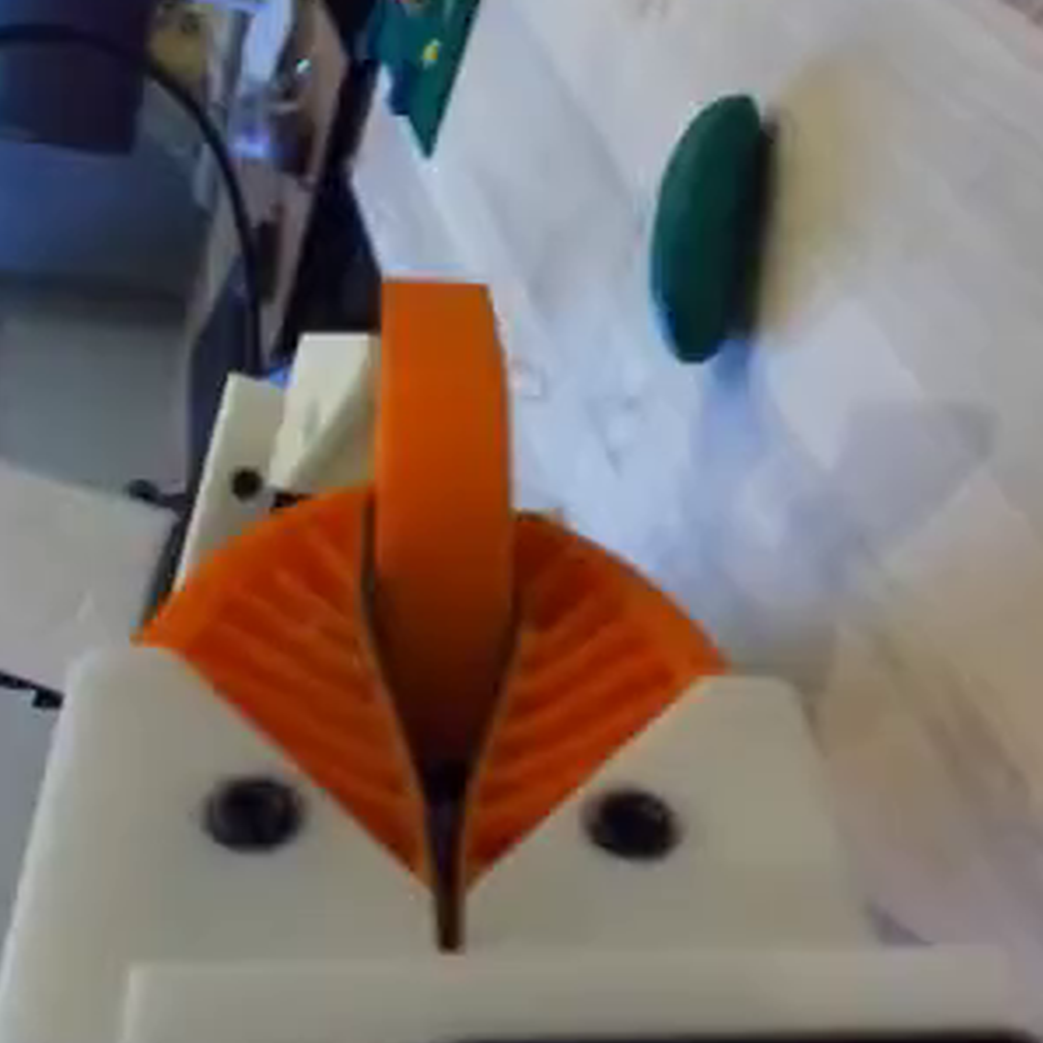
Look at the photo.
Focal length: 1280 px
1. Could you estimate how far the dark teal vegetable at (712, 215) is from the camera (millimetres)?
439 millimetres
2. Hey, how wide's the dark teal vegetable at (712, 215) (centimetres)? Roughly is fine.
4 centimetres
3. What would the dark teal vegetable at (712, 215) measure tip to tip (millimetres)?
93 millimetres
